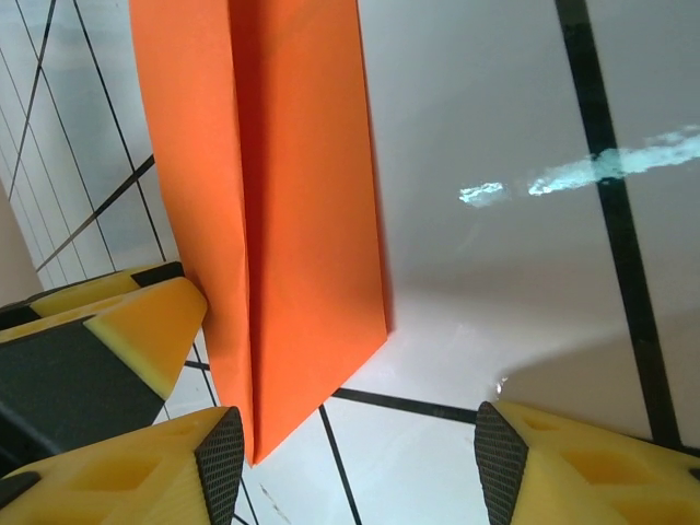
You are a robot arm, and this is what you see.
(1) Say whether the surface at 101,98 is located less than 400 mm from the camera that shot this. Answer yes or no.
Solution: yes
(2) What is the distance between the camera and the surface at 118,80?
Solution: 190 mm
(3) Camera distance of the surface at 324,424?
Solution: 150 mm
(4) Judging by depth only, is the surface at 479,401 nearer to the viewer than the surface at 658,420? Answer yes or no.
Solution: no
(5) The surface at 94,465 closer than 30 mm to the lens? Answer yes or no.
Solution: no
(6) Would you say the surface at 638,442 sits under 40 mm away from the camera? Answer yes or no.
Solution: no
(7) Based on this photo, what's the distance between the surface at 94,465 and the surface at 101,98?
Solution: 203 mm
